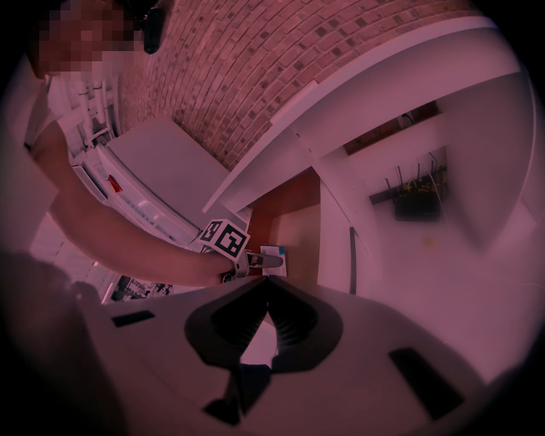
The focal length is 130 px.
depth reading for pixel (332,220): 24.4 centimeters.
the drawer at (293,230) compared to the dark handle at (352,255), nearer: The dark handle.
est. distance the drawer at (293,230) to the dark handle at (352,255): 18.9 centimeters.
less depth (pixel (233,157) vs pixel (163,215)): Pixel (163,215).
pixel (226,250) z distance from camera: 22.5 centimeters.
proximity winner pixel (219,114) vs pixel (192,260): Pixel (192,260).
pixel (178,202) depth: 64.9 centimeters.
